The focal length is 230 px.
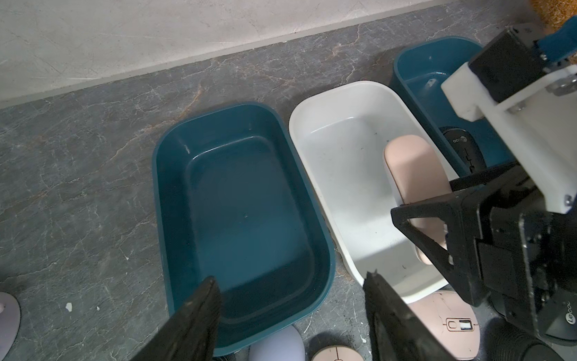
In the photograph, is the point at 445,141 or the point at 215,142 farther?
the point at 215,142

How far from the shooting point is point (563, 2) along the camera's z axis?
352 millimetres

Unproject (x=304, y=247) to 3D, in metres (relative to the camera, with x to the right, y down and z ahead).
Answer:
(0.020, 0.076, 0.299)

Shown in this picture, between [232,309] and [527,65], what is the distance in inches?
12.39

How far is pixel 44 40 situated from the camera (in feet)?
1.16

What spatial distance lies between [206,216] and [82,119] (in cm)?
27.5

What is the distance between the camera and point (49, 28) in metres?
0.34

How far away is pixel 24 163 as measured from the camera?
354mm

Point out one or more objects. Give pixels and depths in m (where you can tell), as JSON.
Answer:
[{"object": "black mouse", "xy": [464, 149]}, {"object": "white box", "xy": [341, 163], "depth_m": 0.342}]

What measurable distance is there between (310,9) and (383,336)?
0.52 m

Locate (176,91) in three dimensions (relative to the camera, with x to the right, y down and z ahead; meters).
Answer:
(-0.196, -0.148, 0.399)

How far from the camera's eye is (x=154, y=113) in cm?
38.3

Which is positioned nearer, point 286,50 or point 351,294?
point 351,294

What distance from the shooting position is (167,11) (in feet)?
1.22

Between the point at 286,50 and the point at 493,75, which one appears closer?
the point at 493,75

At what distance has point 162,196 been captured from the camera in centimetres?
26.7

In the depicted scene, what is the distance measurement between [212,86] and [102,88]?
19.4cm

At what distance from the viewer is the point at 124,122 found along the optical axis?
1.240 ft
